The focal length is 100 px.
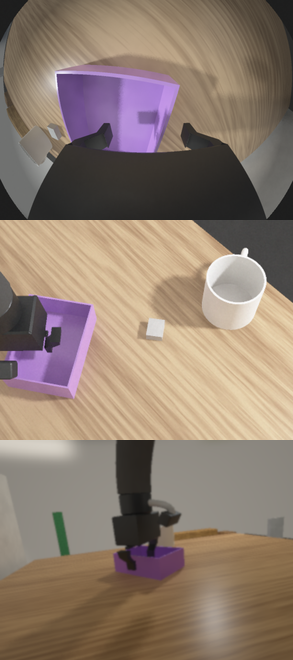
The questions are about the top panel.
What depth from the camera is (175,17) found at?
74mm

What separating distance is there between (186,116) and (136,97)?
0.072 m

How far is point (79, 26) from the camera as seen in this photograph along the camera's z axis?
3.01 inches

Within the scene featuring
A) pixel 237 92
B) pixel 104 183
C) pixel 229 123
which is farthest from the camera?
pixel 229 123

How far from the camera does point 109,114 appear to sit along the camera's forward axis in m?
0.130

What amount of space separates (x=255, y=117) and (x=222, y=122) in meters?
0.110

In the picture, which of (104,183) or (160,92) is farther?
(160,92)

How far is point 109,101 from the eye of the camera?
0.397 ft

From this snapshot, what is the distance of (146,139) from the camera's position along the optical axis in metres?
0.148

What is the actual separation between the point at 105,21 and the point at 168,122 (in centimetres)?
15.3

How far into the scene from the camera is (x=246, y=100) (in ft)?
0.362

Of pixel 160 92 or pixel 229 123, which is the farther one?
pixel 229 123

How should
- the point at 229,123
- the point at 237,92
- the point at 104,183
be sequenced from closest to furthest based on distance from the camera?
the point at 104,183 → the point at 237,92 → the point at 229,123

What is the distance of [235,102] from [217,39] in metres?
0.098

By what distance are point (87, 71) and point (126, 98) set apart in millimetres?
62

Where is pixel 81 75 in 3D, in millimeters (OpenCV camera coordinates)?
(-81, -42, 102)

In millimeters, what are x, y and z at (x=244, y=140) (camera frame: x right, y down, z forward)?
(237, 72, 155)

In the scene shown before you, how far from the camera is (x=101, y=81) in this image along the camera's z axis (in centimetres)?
10.9

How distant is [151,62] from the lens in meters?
0.100

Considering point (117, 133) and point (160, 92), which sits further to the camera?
point (117, 133)

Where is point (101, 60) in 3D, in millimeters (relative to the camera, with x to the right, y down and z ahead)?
(-53, -58, 100)

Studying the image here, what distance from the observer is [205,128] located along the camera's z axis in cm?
13.9

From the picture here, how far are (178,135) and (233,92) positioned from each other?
0.111 m
